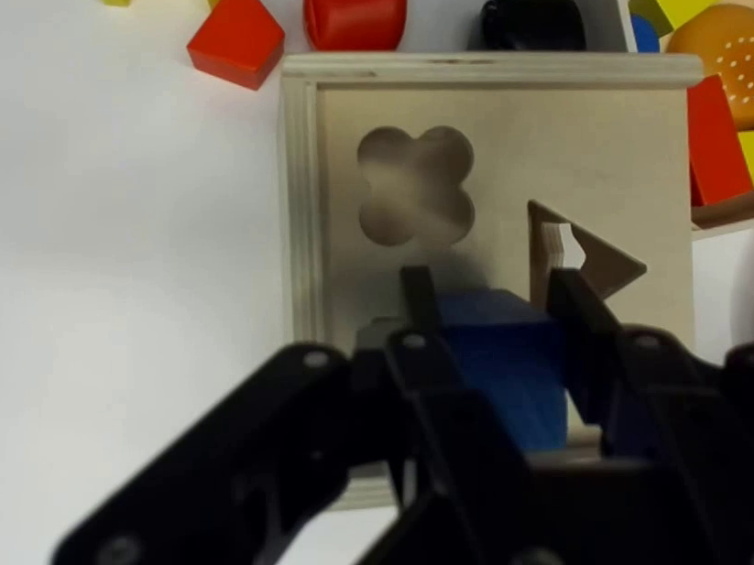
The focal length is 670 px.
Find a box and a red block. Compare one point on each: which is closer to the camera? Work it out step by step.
Box: pixel (529, 128), depth ≈ 21.9 cm
Red block: pixel (236, 44), depth ≈ 30.0 cm
Comparison: 21.9 < 30.0
Closer: box
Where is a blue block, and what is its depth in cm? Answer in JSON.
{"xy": [643, 30], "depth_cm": 33.4}
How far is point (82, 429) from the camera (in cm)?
32.3
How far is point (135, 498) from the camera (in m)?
0.09
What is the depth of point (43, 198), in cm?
32.1
